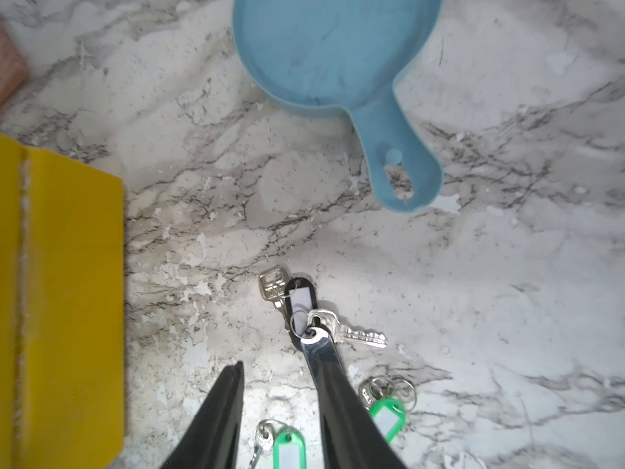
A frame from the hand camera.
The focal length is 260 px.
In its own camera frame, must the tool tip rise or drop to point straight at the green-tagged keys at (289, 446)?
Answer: down
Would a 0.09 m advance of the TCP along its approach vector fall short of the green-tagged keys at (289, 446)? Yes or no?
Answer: no
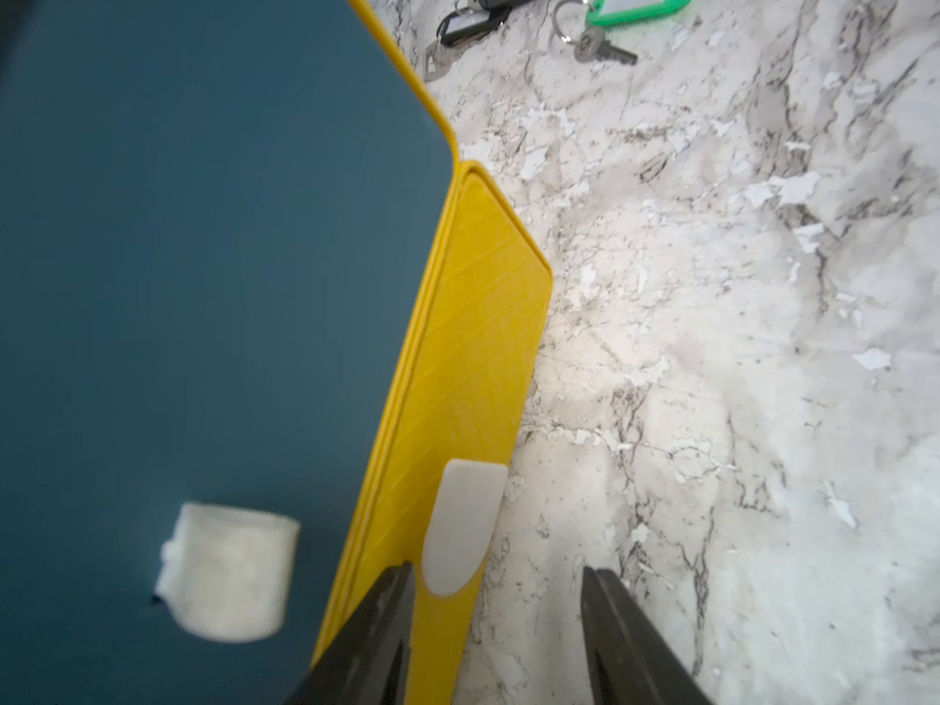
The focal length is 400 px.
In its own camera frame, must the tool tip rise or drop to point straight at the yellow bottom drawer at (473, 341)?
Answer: up
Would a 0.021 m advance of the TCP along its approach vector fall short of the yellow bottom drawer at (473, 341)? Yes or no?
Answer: yes
